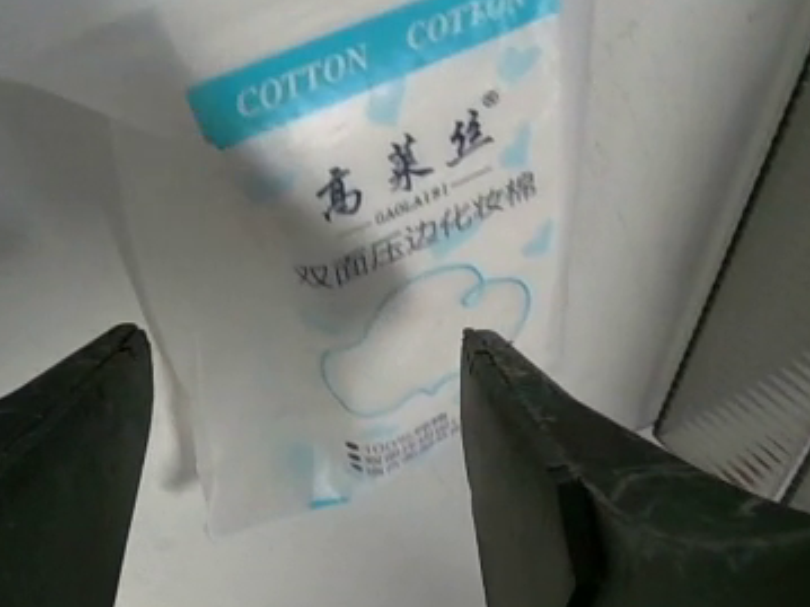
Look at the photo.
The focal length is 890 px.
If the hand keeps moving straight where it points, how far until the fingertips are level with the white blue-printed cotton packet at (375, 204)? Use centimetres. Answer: about 1.7 centimeters
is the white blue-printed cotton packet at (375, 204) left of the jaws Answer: nope
